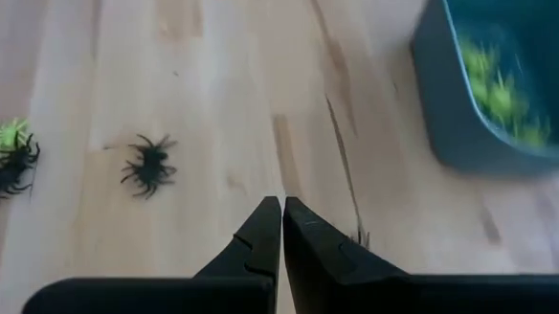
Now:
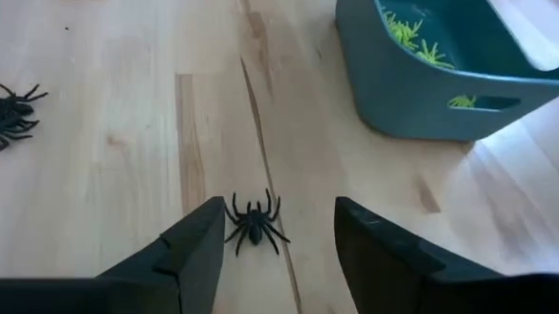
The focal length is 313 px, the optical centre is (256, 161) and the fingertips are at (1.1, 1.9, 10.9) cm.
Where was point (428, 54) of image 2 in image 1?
[503, 87]
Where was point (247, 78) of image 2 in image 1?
[332, 116]
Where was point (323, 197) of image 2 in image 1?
[400, 233]
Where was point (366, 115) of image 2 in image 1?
[440, 153]
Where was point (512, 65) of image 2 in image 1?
out of view
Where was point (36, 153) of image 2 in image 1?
[178, 195]
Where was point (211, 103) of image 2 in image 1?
[304, 144]
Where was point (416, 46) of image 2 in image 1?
[491, 77]
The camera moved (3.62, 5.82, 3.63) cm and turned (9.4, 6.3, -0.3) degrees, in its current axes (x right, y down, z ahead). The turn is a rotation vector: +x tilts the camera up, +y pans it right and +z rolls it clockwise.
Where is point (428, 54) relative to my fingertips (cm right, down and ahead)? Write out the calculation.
Match in image 1: (503, 87)
Lens distortion: small
With the camera's turn undone = (503, 87) rotated by (-9.4, -6.3, 0.3) degrees = (447, 144)
Shift in y = 144 − 54 = 90 px
Pixels from centre = 144 − 161 = -17 px
Depth = (focal length × move down − pixels from centre × move ahead) / shift = (313 × 5.82 − (-17) × 3.63) / 90 = (1821.66 − (-61.71)) / 90 = 1883.37 / 90 = 20.9 cm
Right of the camera = (x − centre x) × depth / focal length = (428 − 256) × 20.9 / 313 = 11.5 cm
Down from the camera = (y − centre y) × depth / focal length = (54 − 161) × 20.9 / 313 = -7.1 cm
From the fingertips = (right, down, depth) − fingertips = (11.5, -7.1, 20.9) − (1.1, 1.9, 10.9) = (10.4, -9.0, 10.0) cm
Between the fingers? no
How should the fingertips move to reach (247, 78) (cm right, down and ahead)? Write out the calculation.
Match in image 1: (332, 116)
Lens distortion: small
With the camera's turn undone = (332, 116) rotated by (-9.4, -6.3, 0.3) degrees = (296, 168)
Shift in y = 168 − 78 = 90 px
Pixels from centre = 168 − 161 = 7 px
Depth = (focal length × move down − pixels from centre × move ahead) / shift = (313 × 5.82 − 7 × 3.63) / 90 = (1821.66 − 25.41) / 90 = 1796.25 / 90 = 20.0 cm
Right of the camera = (x − centre x) × depth / focal length = (247 − 256) × 20.0 / 313 = -0.6 cm
Down from the camera = (y − centre y) × depth / focal length = (78 − 161) × 20.0 / 313 = -5.3 cm
From the fingertips = (right, down, depth) − fingertips = (-0.6, -5.3, 20.0) − (1.1, 1.9, 10.9) = (-1.7, -7.2, 9.1) cm
Between the fingers? no
